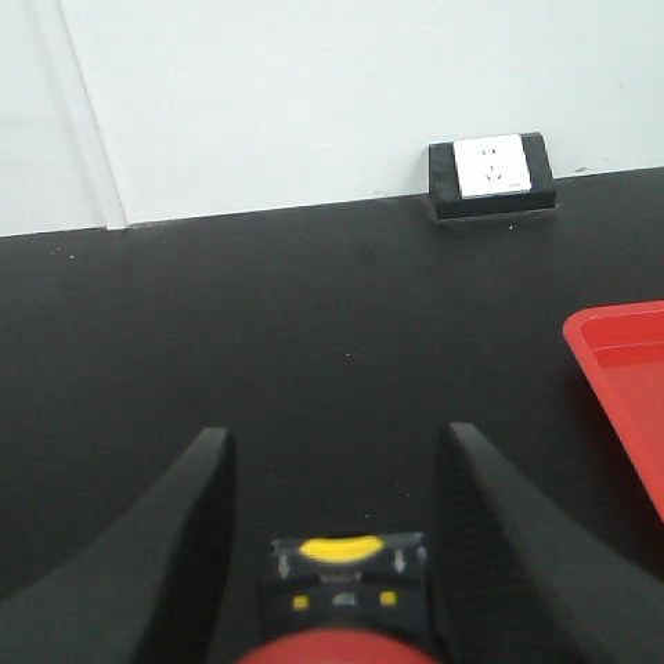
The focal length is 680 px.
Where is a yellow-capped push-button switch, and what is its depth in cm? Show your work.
Location: (340, 549)
Edge pixels: (300, 552), (381, 548)
Size in the image = √((381 - 300)² + (552 - 548)²) = 81 px
Actual size ≈ 1.2 cm
Distance from the camera = focal length × actual size / size in the image = 680 × 1.2 / 81 = 10.1 cm
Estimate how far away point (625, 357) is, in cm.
58.6
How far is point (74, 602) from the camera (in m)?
0.066
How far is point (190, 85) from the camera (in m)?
0.855
